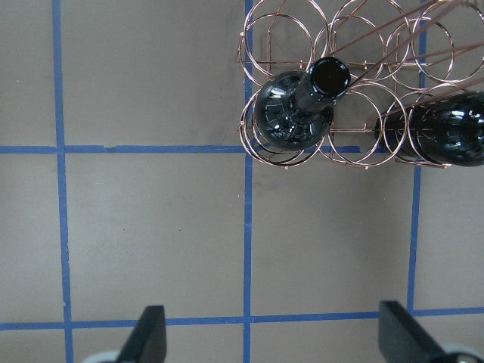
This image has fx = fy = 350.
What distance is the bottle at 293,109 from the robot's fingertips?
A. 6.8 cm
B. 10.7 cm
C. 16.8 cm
C.

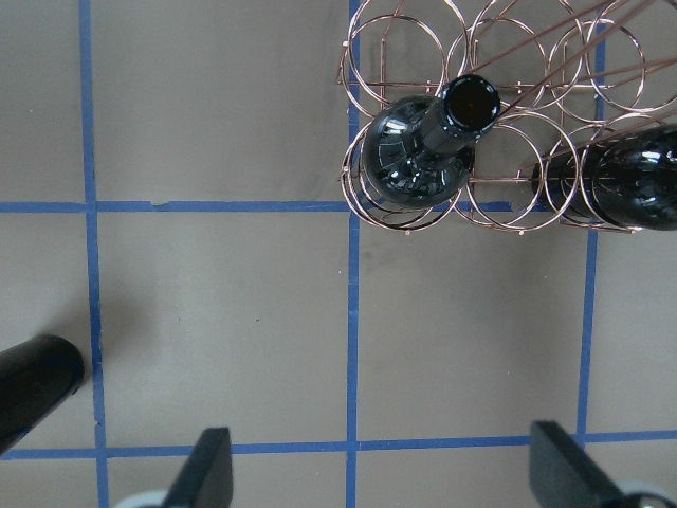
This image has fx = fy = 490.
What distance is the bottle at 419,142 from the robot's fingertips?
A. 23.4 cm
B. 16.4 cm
B.

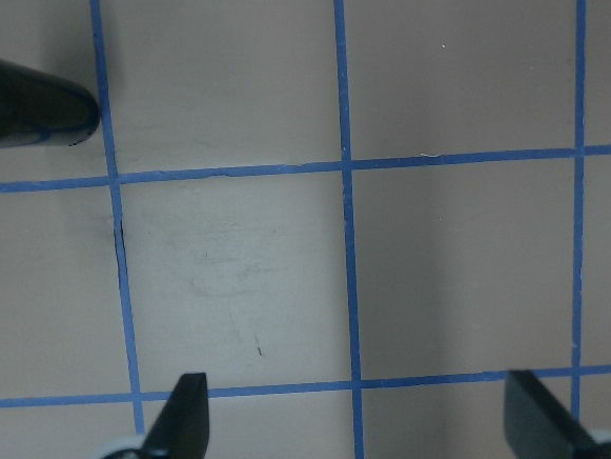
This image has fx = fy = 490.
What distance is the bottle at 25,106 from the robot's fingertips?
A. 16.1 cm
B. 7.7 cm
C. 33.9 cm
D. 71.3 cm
C.

